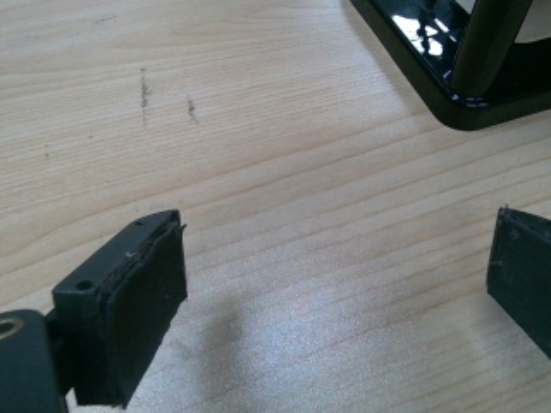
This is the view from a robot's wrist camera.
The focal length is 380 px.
For the surface at column 169, row 291 versus the surface at column 309, row 363, the deeper object is the surface at column 309, row 363.
The surface at column 130, row 322 appears at a camera distance of 0.070m.
Comparing the surface at column 412, row 310 with the surface at column 217, row 233, the object at greater depth is the surface at column 217, row 233.
For the surface at column 390, row 252 versus the surface at column 279, row 102, closer to the camera is the surface at column 390, row 252.
Taking depth into account, the surface at column 412, row 310 and the surface at column 217, row 233 are 0.069m apart.
